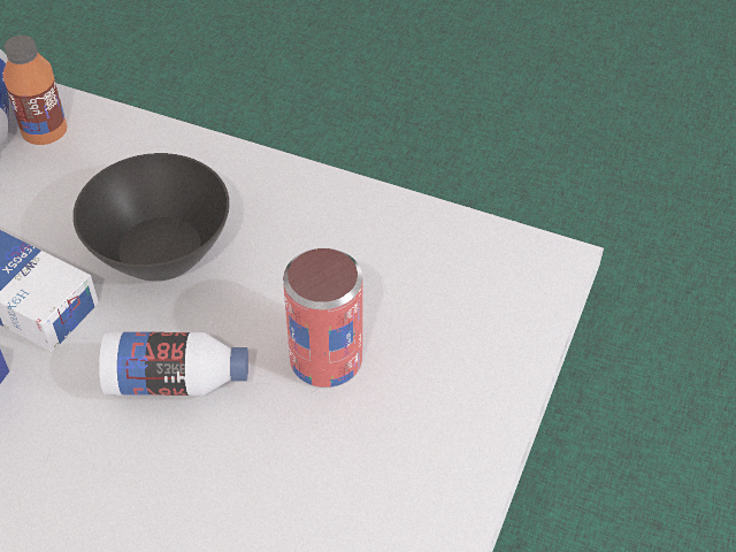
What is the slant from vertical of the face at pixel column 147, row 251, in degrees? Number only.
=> 90
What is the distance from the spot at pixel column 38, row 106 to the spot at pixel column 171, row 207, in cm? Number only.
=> 18.2
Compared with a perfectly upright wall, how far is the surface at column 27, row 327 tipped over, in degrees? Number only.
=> 0
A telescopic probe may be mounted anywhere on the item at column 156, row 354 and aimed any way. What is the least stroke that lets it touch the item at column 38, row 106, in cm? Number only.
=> 29.9
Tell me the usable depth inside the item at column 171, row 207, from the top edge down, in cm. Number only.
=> 5.7
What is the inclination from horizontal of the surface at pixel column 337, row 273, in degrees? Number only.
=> 0
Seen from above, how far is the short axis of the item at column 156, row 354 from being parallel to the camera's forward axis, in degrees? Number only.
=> 0
